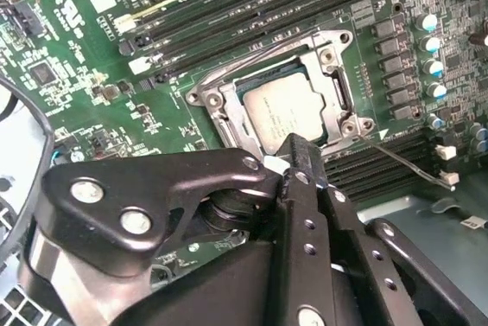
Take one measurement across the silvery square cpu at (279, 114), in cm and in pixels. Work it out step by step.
Actual size ≈ 4.4 cm
Edge pixels: (253, 123), (322, 100)
Size in pixels = sqrt((322 - 253)^2 + (123 - 100)^2) = 73 px
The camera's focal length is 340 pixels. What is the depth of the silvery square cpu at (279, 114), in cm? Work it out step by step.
Distance = focal length * actual size / size in pixels = 340 * 4.4 / 73 = 20.5 cm
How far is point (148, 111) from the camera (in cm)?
21.1
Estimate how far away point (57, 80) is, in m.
0.200
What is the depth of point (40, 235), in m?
0.068
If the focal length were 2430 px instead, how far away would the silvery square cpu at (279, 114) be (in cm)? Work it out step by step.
Distance = focal length * actual size / size in pixels = 2430 * 4.4 / 73 = 146.5 cm
